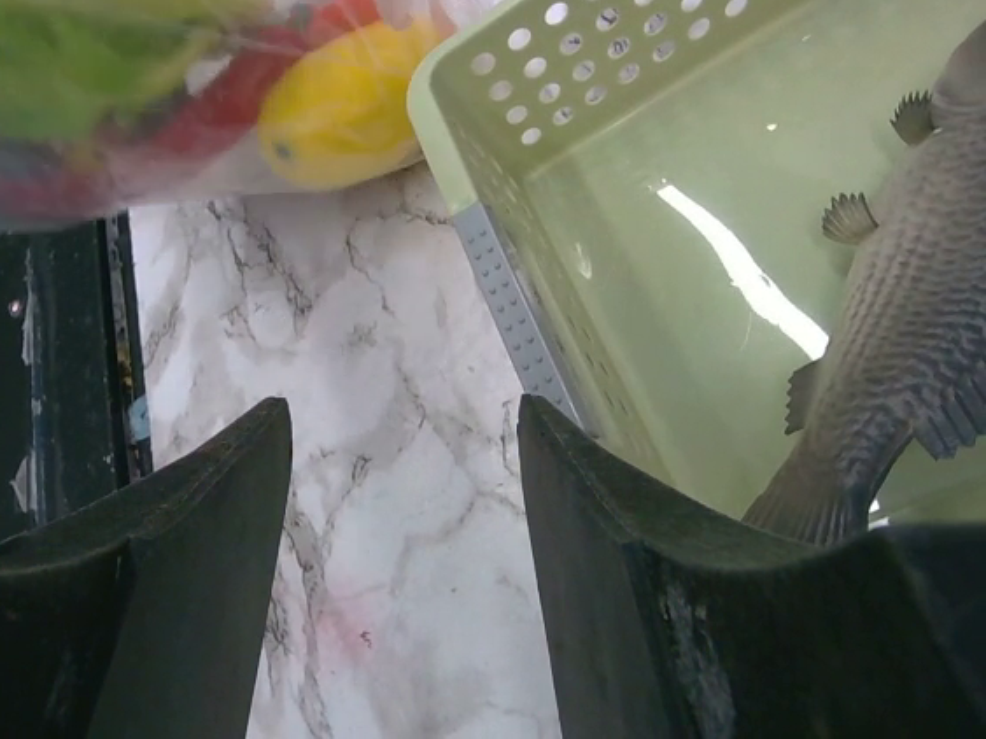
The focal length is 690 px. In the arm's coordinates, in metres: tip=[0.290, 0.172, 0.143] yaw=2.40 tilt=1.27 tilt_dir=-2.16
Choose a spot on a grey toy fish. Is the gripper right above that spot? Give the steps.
Grey toy fish: pixel (899, 379)
Where the gripper would land: (570, 484)
Offset right in the picture: about 0.103 m
Offset up in the picture: about 0.013 m
Picture right, in the arm's axes = (cos(yaw), sin(yaw)) = (cos(2.40), sin(2.40)) = (-0.737, 0.675)
Picture up, in the arm's axes = (-sin(yaw), cos(yaw)) = (-0.675, -0.737)
Move = offset right * picture right + offset up * picture up = 0.103 * (-0.737, 0.675) + 0.013 * (-0.675, -0.737) = (-0.085, 0.060) m
Goal = tip + move = (0.290, 0.172) + (-0.085, 0.060) = (0.205, 0.232) m
Distance to move = sqrt((-0.085)^2 + 0.060^2) = 0.104 m
Lined up (within 0.02 m)? 0.104 >= 0.02, so no
